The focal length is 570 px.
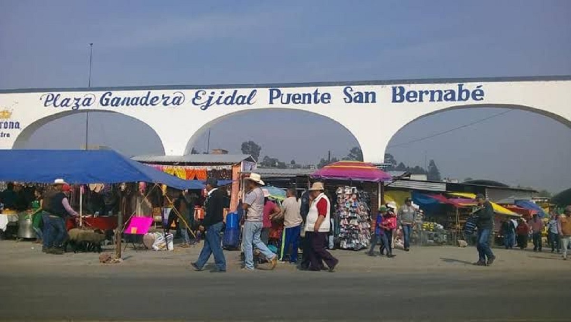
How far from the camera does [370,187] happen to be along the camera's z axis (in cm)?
1983

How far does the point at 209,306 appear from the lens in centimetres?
737

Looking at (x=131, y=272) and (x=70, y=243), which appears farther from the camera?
(x=70, y=243)

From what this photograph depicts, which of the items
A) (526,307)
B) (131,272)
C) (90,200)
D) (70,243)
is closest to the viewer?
(526,307)

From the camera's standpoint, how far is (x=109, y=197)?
19.4 m

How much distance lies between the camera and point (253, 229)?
11.3 meters

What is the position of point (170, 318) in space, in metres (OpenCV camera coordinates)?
(-1.33, 1.82, 6.63)

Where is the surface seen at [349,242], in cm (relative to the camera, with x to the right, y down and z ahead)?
(178, 229, 1612)

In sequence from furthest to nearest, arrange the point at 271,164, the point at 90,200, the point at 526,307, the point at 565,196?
the point at 271,164 > the point at 565,196 > the point at 90,200 > the point at 526,307

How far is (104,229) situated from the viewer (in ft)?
50.7

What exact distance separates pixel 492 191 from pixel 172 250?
62.9 feet

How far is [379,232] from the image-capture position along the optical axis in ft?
48.2

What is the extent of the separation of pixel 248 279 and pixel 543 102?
14.4m

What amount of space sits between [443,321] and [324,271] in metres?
5.05

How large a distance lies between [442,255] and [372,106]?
24.1 ft

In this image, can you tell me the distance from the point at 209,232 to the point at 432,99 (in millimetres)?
12646

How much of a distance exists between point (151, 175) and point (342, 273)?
263 inches

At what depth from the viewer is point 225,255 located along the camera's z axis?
14.1 meters

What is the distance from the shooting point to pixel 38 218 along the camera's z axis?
15.9m

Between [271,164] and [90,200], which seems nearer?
[90,200]

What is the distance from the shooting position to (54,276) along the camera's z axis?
1020cm

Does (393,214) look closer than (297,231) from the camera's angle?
No

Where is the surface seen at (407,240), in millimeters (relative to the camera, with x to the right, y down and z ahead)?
(3496, 2270, 16453)
